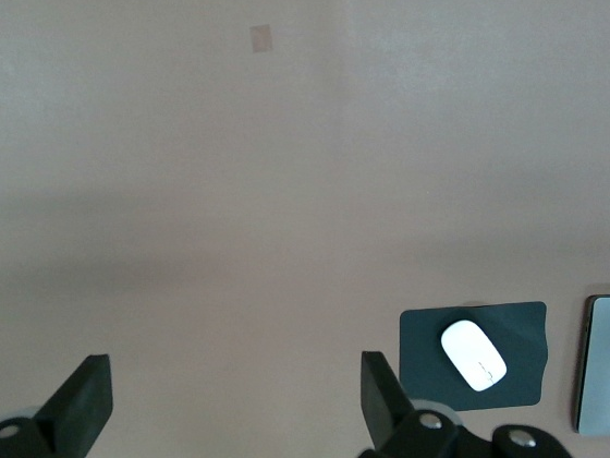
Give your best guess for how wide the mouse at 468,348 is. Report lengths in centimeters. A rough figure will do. Around 6 centimeters, I'd say.
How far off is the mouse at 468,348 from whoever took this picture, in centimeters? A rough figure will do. Estimated at 56 centimeters.
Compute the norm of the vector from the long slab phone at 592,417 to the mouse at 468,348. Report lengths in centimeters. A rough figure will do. My estimate is 23 centimeters.
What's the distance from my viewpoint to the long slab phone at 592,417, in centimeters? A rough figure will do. Close to 60 centimeters.
